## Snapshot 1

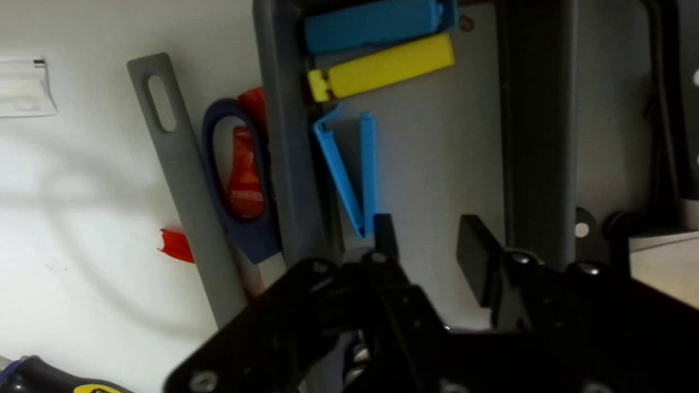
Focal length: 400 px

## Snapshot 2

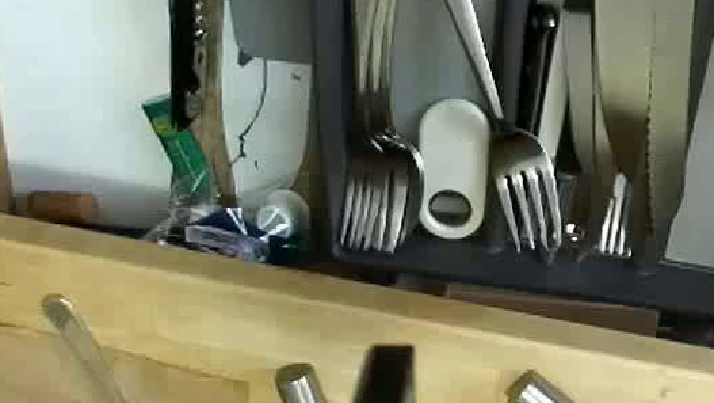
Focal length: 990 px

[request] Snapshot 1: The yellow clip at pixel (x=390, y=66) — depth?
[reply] It's 17.2 centimetres away.
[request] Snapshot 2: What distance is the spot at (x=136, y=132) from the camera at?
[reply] I'd say 74.2 centimetres.
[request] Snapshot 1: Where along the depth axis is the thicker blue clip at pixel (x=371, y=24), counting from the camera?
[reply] Approximately 15.5 centimetres.
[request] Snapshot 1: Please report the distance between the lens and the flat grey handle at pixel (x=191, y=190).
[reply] It's roughly 19.1 centimetres from the lens.
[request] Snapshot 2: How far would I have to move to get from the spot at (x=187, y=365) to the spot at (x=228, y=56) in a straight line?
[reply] Roughly 22.2 centimetres in a straight line.
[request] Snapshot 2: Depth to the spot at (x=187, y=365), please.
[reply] The camera is 57.2 centimetres from the spot at (x=187, y=365).
